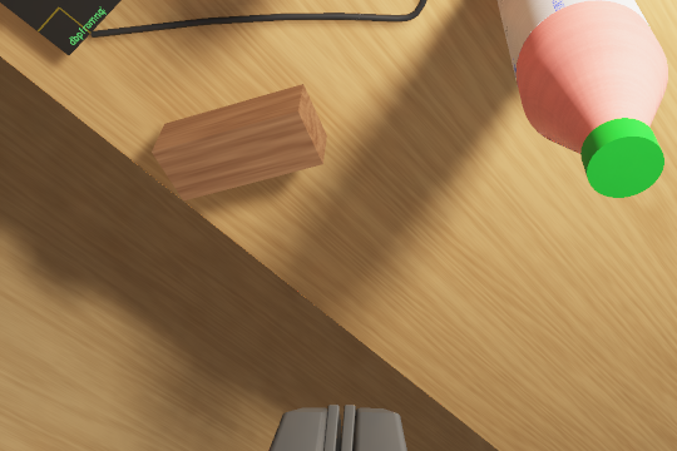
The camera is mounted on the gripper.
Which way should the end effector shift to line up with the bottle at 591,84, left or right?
Right for the bottle at 591,84.
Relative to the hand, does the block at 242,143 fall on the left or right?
For the block at 242,143, it's left.
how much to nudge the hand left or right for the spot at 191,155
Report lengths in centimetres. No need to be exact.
14 centimetres to the left, more or less.
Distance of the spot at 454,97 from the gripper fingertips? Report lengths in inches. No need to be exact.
About 16 inches straight-line.
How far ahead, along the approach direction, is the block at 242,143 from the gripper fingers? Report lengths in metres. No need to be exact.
Around 0.34 metres to go.
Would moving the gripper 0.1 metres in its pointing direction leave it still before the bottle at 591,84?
Yes
